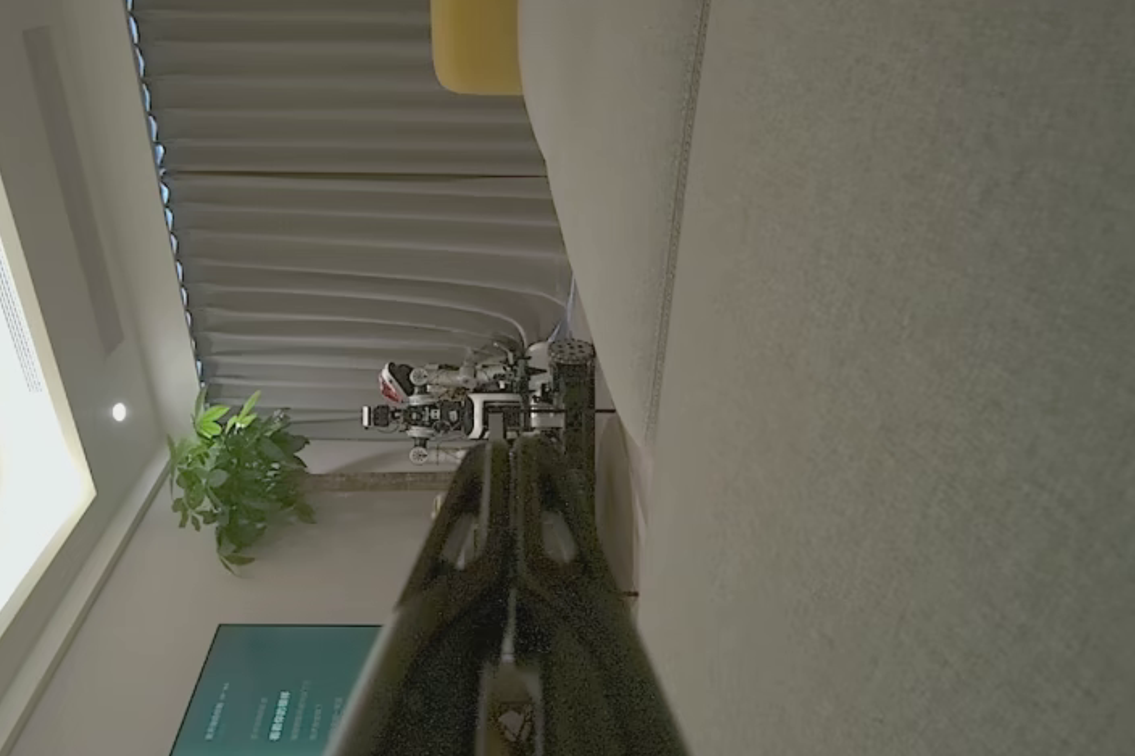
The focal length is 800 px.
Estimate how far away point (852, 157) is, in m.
0.23
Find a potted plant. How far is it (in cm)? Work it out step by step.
Pixel: (237, 474)
Endpoints: (235, 406), (246, 564)
Size in pixels = √((246 − 235)² + (564 − 406)²) = 158 px
Real size ≈ 77.0 cm
Distance from the camera = focal length × real size / size in pixels = 800 × 77.0 / 158 = 389.9 cm
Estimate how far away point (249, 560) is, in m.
3.79
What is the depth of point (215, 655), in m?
3.22
